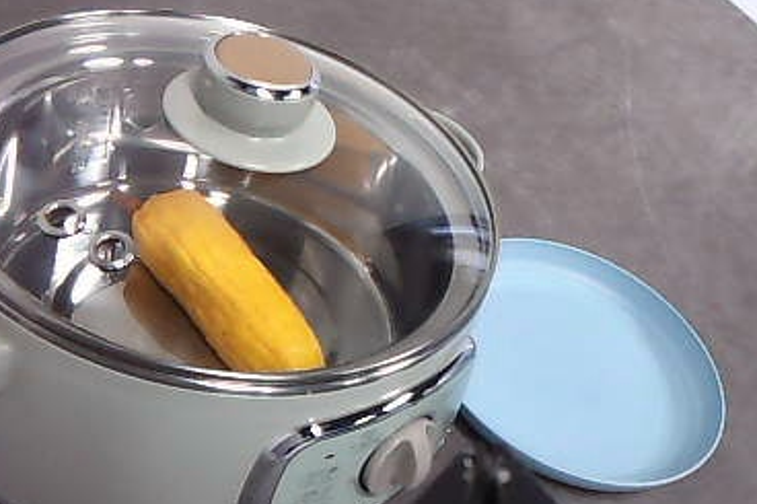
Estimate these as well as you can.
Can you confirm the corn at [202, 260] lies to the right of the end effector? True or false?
false
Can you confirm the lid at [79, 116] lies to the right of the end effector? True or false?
false
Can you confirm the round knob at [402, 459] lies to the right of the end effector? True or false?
false
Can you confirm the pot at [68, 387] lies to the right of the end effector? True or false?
false
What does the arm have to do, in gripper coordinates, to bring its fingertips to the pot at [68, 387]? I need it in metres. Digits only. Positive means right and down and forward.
-0.144, 0.075, 0.177
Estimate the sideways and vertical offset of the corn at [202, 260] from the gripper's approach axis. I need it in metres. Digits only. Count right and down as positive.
-0.130, 0.067
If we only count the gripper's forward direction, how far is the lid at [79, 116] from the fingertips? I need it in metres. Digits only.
0.331
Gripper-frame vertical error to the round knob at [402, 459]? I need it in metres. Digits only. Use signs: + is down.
0.129
